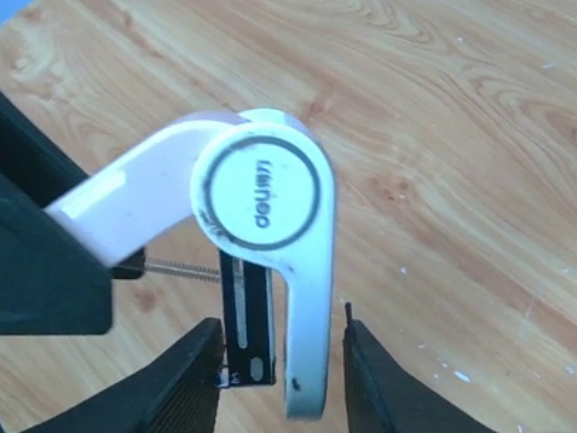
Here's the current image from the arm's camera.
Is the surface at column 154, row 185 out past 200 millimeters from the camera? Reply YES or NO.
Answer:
NO
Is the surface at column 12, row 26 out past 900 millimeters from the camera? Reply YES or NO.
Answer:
NO
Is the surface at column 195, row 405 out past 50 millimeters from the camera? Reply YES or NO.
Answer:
YES
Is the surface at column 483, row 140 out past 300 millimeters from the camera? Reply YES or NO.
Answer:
YES
